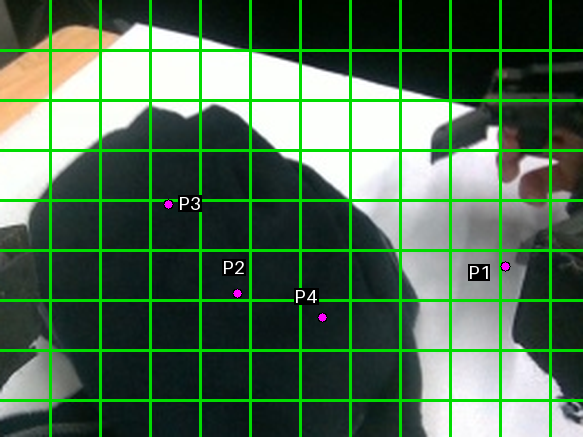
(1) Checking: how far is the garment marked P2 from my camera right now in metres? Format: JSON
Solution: {"answer_m": 0.241}
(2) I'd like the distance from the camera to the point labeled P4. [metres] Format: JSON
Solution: {"answer_m": 0.242}
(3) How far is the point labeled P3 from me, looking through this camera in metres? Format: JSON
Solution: {"answer_m": 0.285}
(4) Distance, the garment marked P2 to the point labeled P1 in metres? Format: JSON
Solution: {"answer_m": 0.231}
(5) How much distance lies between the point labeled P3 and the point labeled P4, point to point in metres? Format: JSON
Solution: {"answer_m": 0.115}
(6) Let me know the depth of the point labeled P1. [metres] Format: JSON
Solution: {"answer_m": 0.381}
